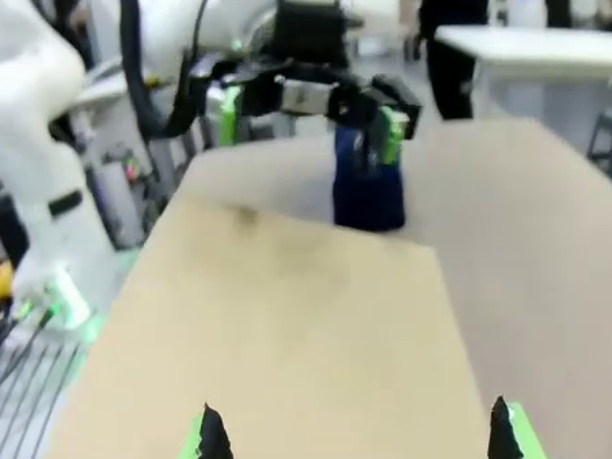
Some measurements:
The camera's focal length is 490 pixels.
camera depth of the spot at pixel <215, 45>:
38.6 centimeters.
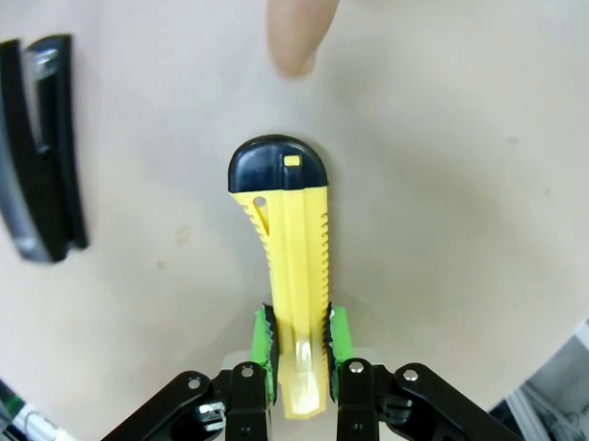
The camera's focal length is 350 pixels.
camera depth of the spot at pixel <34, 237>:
13.5 centimeters.
